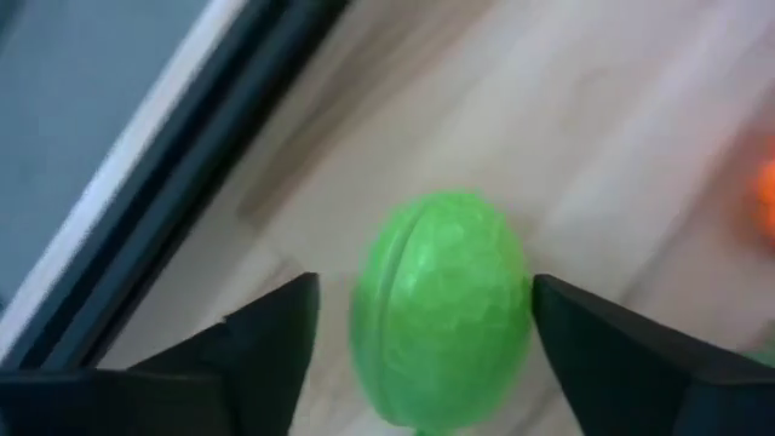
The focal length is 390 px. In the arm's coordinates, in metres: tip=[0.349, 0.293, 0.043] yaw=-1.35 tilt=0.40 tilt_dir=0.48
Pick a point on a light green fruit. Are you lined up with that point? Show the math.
Light green fruit: pixel (442, 309)
Spot straight below the gripper: (427, 290)
Offset right in the picture ≈ 0.004 m
Offset up in the picture ≈ -0.004 m
Picture right, in the arm's axes = (cos(yaw), sin(yaw)) = (cos(-1.35), sin(-1.35)) = (0.219, -0.976)
Picture up, in the arm's axes = (-sin(yaw), cos(yaw)) = (0.976, 0.219)
Move = offset right × picture right + offset up × picture up = 0.004 × (0.219, -0.976) + (-0.004) × (0.976, 0.219) = (-0.003, -0.005) m
Target = tip + move = (0.349, 0.293) + (-0.003, -0.005) = (0.346, 0.288) m
Distance to move = √((-0.003)² + (-0.005)²) = 0.006 m
Lined up (within 0.02 m)? 0.006 < 0.02, so yes
